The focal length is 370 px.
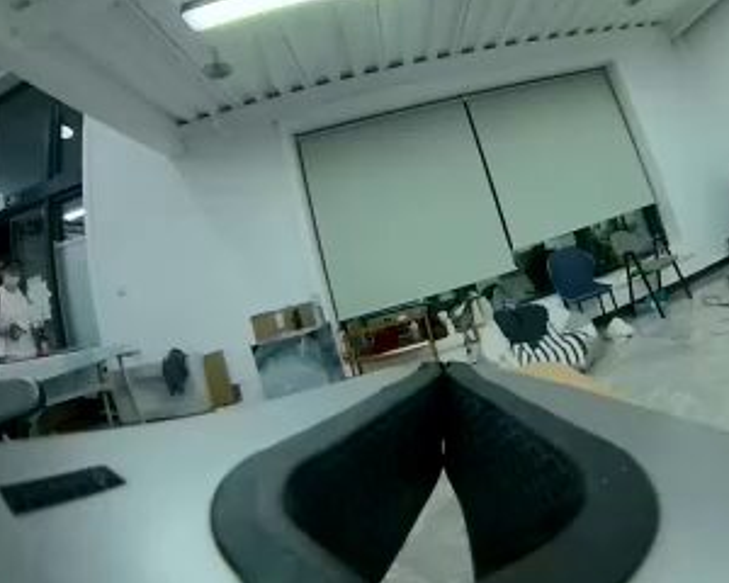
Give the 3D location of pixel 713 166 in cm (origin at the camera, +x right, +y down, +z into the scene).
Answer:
(383.1, -114.1, 274.3)

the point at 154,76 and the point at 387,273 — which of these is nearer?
the point at 154,76

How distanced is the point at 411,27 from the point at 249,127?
1877 mm

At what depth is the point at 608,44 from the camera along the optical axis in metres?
2.754

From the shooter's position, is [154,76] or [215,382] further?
[215,382]

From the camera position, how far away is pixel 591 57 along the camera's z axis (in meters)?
2.803

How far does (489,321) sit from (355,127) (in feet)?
7.540

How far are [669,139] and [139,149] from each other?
5761mm

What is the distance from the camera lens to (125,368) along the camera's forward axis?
3.371 meters

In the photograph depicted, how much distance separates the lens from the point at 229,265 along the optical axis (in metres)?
3.550

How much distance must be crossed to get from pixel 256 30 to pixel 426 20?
136.0cm

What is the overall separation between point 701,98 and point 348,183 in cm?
423.3

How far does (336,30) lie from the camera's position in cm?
235.8

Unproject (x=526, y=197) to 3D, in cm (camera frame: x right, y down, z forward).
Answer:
(158.6, -87.5, 328.5)

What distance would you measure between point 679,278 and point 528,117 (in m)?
2.224

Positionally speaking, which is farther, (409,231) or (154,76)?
(409,231)

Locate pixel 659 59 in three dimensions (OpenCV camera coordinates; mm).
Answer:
(3343, -2484, 2704)

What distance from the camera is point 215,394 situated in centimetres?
347.5

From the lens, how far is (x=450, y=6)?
2196mm

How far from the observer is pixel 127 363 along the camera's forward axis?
11.563 feet

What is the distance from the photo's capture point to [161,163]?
3538 mm
